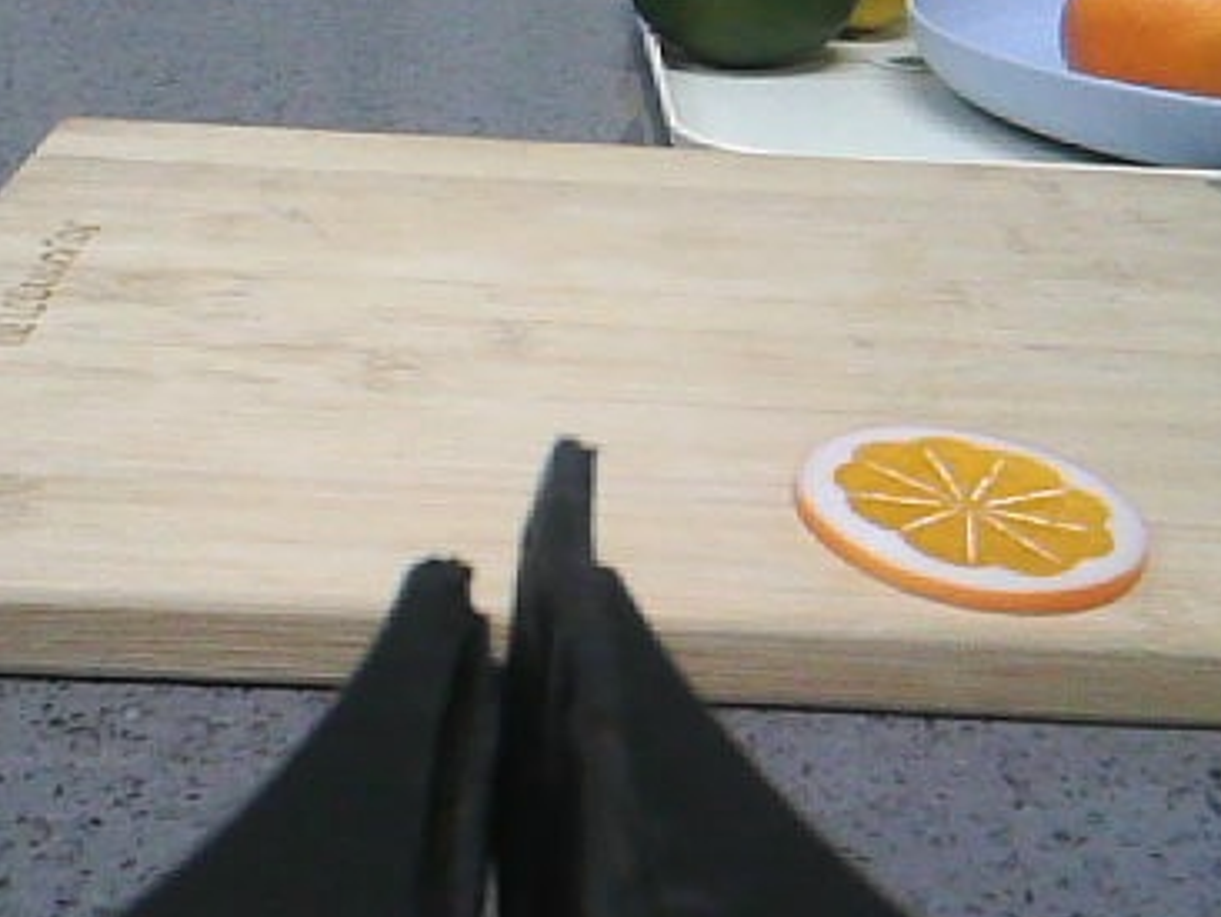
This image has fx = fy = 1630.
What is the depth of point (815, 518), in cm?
28.1
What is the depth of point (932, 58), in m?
0.567
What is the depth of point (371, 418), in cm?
31.3
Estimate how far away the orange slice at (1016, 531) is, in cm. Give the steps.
Physical size ≈ 5.8 cm
Edges: (798, 476), (1144, 563)
Size in the image = √((1144 - 798)² + (563 - 476)²) = 357 px
Distance from the camera = focal length · physical size / size in the image = 1630 · 5.8 / 357 = 26.5 cm
